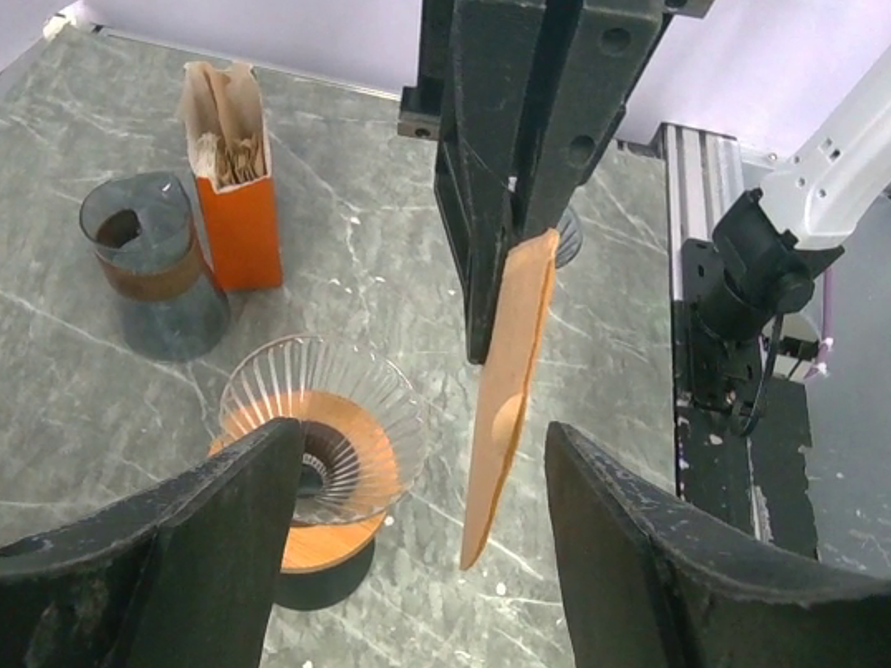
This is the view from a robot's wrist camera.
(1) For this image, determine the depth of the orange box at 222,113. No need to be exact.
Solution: About 50 cm.
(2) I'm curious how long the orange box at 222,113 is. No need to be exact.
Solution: About 18 cm.
